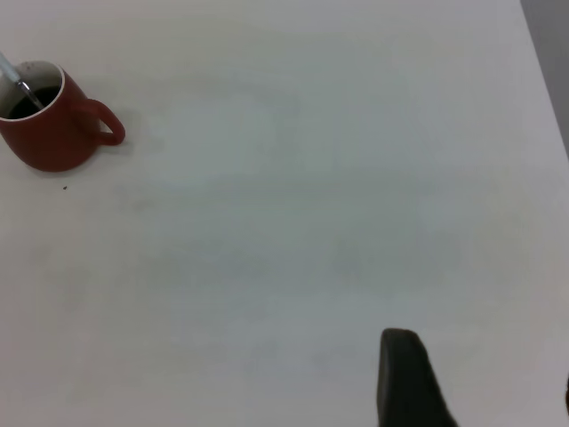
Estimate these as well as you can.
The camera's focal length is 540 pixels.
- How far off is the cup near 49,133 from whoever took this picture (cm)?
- Estimated at 53.8cm.
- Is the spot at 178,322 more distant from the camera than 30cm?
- Yep.
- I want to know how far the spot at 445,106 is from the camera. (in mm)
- The depth is 593mm.
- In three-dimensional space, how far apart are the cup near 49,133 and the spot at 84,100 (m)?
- Around 0.048m.
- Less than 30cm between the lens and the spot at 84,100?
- Nope.
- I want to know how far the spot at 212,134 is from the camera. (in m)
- That's 0.596m.
